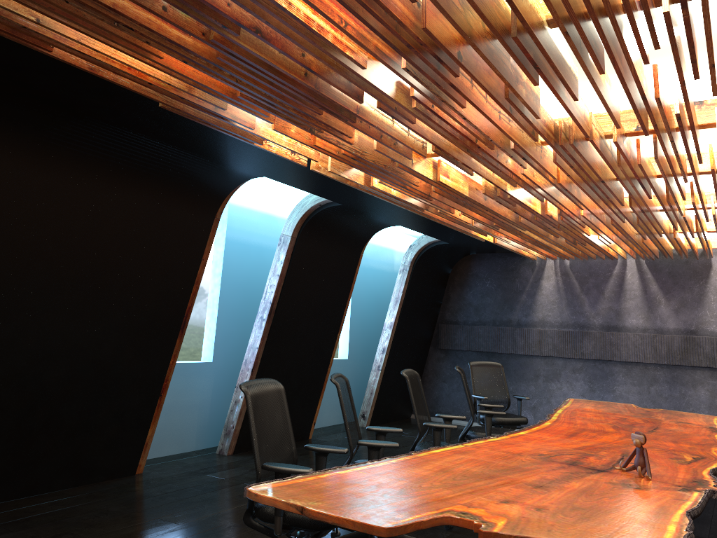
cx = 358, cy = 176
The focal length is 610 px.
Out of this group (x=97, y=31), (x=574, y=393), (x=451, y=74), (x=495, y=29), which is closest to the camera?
(x=495, y=29)

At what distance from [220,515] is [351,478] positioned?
2.54 metres

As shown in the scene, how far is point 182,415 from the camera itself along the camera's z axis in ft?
24.5

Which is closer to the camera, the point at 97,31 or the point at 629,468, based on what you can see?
the point at 97,31

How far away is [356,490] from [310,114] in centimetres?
220

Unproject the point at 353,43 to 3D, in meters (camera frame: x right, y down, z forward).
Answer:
(-0.03, -0.69, 3.16)

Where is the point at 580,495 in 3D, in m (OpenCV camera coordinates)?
(1.12, 1.61, 3.11)

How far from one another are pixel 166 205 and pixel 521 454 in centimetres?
385

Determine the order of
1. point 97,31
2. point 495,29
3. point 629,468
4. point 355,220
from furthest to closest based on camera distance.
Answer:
1. point 355,220
2. point 629,468
3. point 97,31
4. point 495,29

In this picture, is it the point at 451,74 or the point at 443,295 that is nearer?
the point at 451,74

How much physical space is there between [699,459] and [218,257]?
19.6 feet

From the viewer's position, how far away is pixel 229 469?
6.71m

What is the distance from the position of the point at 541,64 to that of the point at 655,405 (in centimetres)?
840

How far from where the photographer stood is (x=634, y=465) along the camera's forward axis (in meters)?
3.74

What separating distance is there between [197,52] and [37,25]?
2.54 feet

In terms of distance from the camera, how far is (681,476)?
3.69 metres

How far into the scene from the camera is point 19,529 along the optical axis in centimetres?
455

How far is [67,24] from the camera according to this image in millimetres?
2943

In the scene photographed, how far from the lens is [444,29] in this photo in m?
2.97

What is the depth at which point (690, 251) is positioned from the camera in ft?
31.9

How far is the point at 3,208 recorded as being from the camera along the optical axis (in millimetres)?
4729

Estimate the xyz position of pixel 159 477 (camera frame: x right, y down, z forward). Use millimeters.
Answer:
(-2015, 3050, 6234)

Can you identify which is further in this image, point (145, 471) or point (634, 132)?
point (145, 471)
